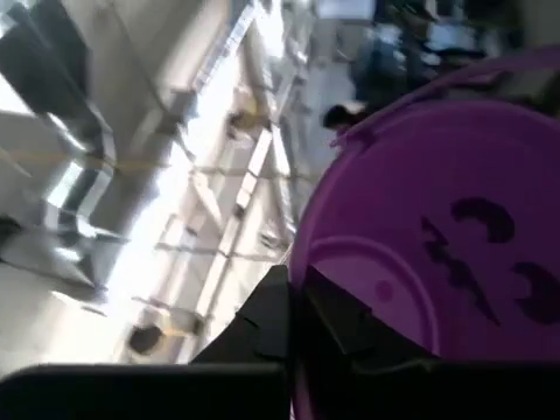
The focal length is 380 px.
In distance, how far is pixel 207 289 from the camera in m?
3.571

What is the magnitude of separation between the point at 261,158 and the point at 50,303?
1970 mm

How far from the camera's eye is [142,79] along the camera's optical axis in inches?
94.65

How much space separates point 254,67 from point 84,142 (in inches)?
53.98

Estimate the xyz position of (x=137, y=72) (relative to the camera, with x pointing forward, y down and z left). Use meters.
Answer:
(2.352, -0.866, 0.906)

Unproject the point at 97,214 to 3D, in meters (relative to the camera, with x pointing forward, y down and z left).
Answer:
(2.591, 0.029, 1.282)

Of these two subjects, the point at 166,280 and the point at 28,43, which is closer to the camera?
the point at 28,43

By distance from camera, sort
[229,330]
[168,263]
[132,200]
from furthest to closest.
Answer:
[168,263] → [132,200] → [229,330]

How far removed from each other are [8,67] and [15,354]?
1783 mm

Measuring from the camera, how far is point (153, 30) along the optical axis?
231.1cm

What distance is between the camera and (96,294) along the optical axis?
9.136 feet

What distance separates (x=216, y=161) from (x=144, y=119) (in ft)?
2.362

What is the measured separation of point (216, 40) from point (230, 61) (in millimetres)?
182

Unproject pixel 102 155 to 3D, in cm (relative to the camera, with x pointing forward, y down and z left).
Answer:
(243.3, -35.6, 117.1)

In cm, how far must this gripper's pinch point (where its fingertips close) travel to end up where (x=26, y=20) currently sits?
223.2

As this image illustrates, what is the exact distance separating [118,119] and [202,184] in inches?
34.68

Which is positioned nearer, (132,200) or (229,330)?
(229,330)

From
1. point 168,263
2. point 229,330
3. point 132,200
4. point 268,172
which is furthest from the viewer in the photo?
point 268,172

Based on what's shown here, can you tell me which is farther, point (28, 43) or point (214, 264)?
point (214, 264)

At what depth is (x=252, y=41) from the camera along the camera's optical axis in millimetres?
2810

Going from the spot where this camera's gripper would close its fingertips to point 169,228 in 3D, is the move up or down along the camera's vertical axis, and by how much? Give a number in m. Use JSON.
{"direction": "down", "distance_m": 0.127}

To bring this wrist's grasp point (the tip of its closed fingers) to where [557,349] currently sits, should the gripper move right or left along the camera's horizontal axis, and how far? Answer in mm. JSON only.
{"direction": "right", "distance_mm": 95}

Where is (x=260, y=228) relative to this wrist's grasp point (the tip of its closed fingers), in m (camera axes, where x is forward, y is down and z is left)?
(3.578, 0.157, 0.199)

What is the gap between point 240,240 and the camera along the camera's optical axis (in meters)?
3.597

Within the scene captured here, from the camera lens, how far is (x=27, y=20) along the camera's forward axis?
1743mm

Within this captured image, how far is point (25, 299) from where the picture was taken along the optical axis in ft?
7.957

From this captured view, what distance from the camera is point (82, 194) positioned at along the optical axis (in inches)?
96.82
